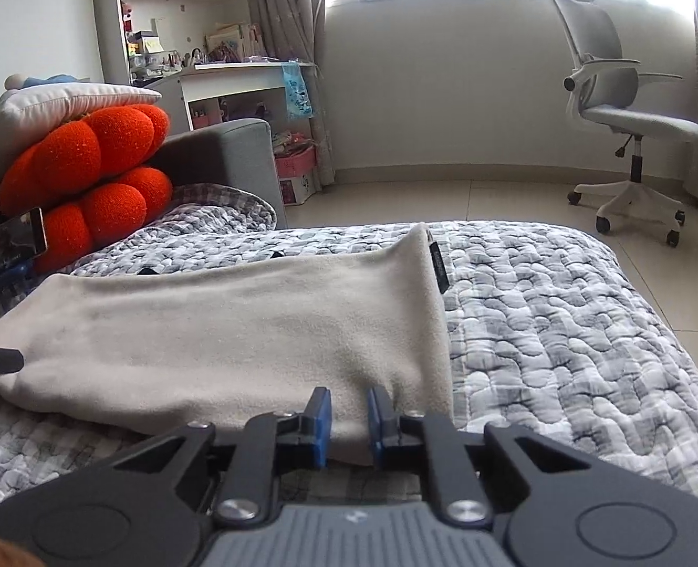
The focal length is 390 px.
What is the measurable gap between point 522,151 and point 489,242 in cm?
182.9

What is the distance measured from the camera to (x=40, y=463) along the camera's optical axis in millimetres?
167

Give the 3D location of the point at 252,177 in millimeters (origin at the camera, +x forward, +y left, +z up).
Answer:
(767, 198, 219)

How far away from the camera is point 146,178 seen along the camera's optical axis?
0.622 meters

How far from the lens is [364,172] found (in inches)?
85.11

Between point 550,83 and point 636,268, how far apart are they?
1.143 metres

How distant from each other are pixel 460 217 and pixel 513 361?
144.0 cm

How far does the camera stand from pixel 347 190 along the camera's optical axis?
2100 millimetres

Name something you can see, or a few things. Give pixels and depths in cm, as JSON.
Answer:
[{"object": "white office chair", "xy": [624, 128], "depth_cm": 109.5}, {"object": "grey patterned quilt", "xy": [561, 333], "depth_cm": 21.2}, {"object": "folded beige fleece garment", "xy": [225, 333], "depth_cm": 23.5}]

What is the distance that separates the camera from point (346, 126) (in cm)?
207.0

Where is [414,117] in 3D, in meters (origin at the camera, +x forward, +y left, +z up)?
(1.946, -0.345, 0.890)

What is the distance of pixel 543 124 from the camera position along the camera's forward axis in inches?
68.40

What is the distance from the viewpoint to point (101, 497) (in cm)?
5.0

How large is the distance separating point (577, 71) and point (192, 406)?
63.33 inches

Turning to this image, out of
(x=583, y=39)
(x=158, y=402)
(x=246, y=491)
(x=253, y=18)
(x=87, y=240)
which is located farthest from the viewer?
(x=253, y=18)

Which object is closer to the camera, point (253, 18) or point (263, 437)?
point (263, 437)

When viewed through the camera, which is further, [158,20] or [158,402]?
[158,20]

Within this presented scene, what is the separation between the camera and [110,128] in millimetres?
519
